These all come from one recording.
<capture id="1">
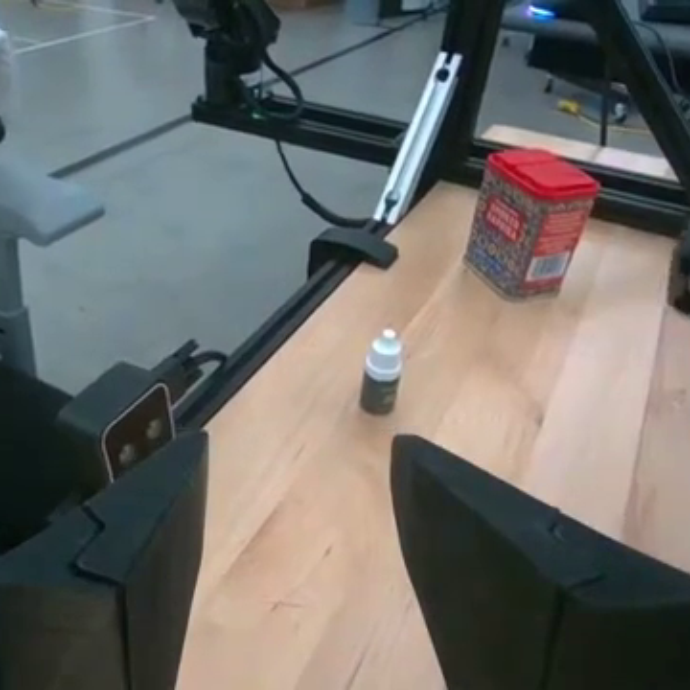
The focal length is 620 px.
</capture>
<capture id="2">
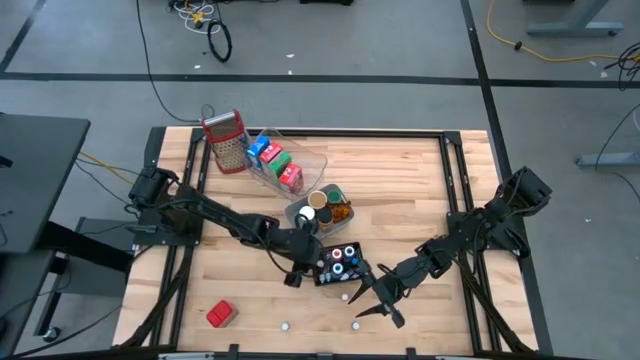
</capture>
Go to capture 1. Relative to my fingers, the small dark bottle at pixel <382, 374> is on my right.
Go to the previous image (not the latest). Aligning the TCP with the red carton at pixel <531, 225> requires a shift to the right.
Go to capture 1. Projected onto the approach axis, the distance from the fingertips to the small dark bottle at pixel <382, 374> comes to 19.7 cm.
